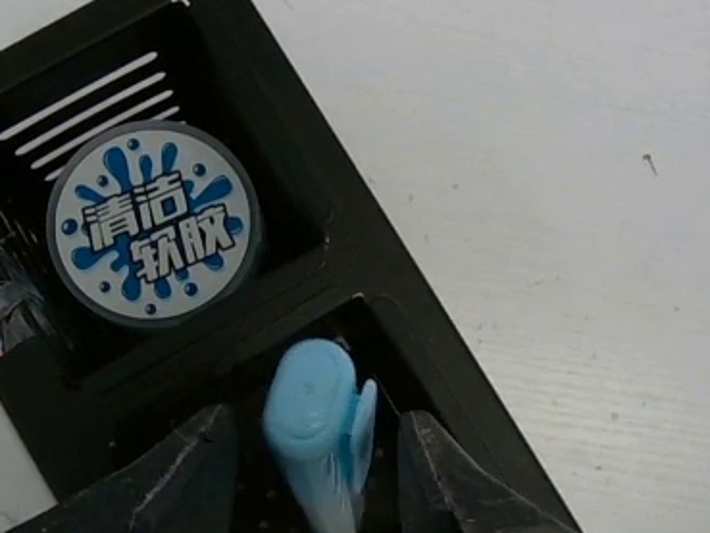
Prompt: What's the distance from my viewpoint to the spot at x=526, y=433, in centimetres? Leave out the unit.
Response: 31.8

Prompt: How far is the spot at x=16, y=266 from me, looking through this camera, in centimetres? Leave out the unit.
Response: 19.5

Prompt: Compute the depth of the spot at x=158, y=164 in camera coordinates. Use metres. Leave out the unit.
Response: 0.231

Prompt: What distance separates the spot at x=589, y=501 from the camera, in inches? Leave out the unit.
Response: 12.4

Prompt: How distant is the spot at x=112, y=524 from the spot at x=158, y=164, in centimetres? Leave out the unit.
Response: 16.2

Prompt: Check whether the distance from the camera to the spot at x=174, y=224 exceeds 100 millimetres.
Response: Yep

